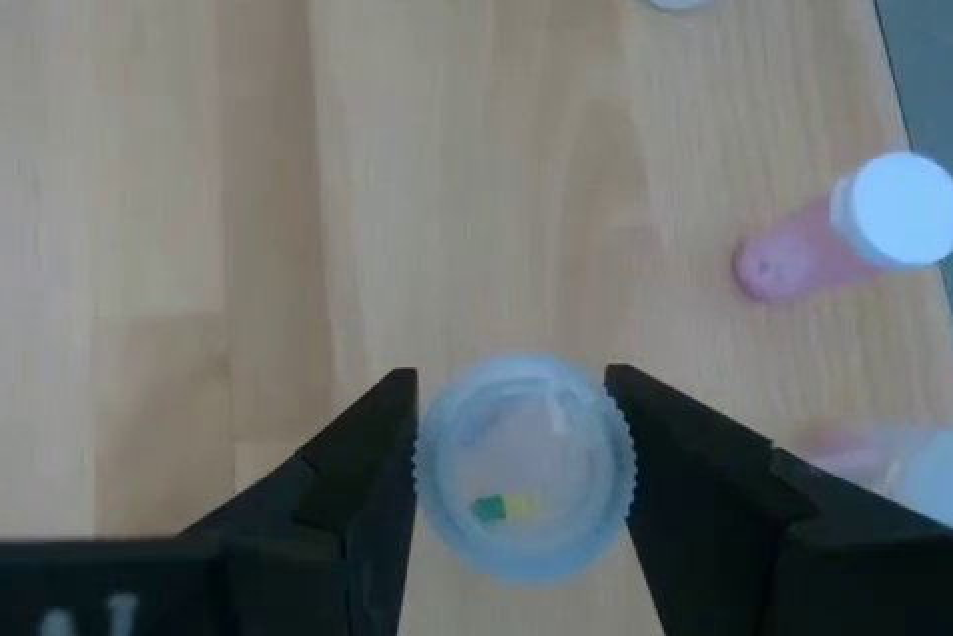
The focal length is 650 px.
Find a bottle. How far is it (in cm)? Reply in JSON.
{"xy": [523, 465], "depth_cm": 8.7}
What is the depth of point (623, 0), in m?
0.225
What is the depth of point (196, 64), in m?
0.258
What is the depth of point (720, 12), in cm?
22.6
